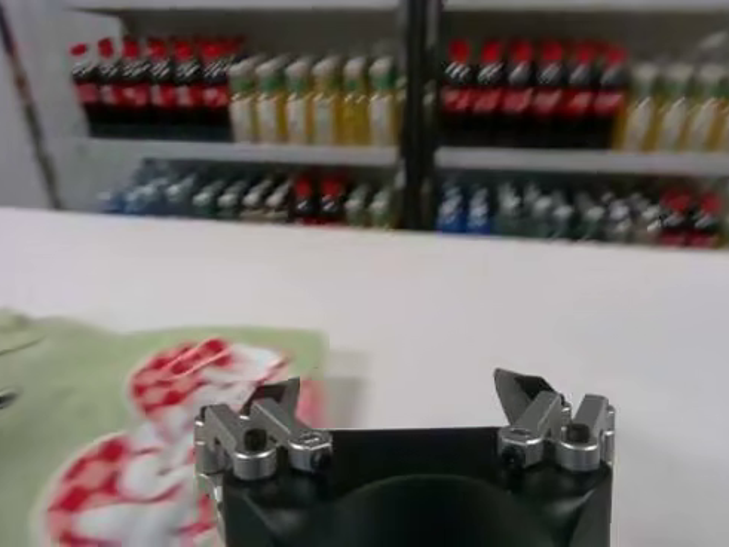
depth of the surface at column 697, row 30 roughly 4.3 ft
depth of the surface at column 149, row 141 roughly 4.4 ft
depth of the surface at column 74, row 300 roughly 1.5 ft
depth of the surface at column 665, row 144 roughly 3.8 ft
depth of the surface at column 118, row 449 roughly 1.0 ft
